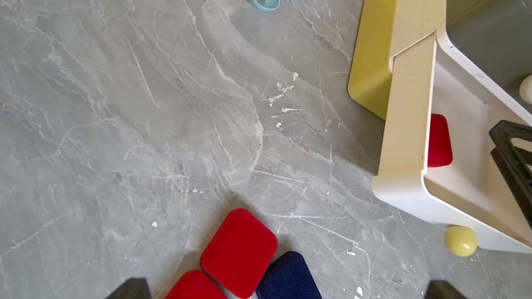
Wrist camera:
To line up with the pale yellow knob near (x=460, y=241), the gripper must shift right.
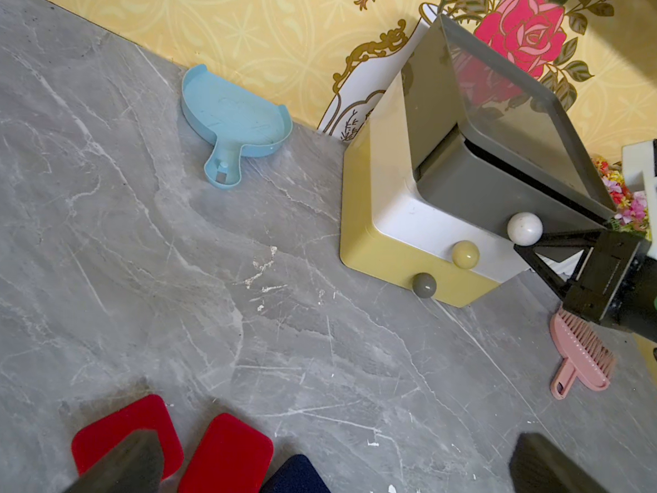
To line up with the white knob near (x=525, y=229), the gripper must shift right.
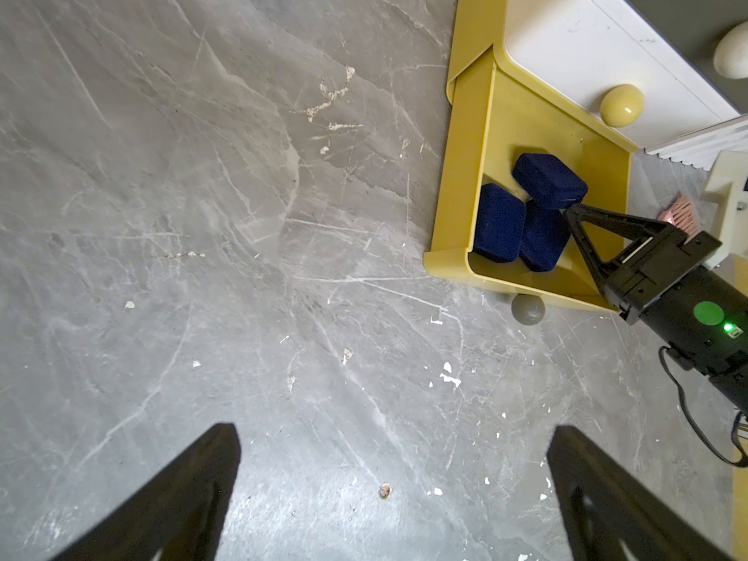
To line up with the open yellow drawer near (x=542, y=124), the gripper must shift right.
